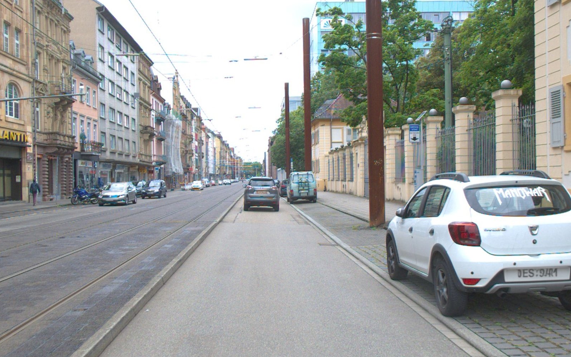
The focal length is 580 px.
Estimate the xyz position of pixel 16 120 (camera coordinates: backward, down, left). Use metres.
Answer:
(-38.34, -3.71, 18.15)

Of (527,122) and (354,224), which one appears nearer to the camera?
(527,122)

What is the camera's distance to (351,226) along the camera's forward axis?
19325mm

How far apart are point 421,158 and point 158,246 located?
16076 millimetres

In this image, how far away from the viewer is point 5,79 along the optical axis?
3684 centimetres

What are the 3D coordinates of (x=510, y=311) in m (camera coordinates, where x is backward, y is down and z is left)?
(-6.75, 1.47, -2.61)

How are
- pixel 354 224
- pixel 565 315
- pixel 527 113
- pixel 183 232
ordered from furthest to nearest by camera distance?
pixel 354 224, pixel 527 113, pixel 183 232, pixel 565 315

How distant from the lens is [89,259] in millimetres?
10403

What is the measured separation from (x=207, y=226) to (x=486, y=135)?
10237 mm

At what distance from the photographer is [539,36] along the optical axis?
14.4 meters

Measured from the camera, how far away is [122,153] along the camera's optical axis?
68.6 m

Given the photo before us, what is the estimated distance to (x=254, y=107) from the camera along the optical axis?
7247 centimetres

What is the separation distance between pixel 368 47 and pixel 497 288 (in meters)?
12.9

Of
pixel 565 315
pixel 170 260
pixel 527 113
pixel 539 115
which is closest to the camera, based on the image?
pixel 565 315

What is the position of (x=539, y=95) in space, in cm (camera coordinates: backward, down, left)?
(-1445, -195, -629)

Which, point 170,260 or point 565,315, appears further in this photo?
point 170,260

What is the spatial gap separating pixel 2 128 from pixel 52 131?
9.01 metres

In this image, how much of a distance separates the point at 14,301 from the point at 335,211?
21390 millimetres

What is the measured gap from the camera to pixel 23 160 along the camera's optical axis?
39.9m

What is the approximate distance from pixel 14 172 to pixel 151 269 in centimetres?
3504

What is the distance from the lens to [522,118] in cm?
1741

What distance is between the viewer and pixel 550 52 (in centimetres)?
1386

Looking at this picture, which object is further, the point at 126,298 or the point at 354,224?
the point at 354,224
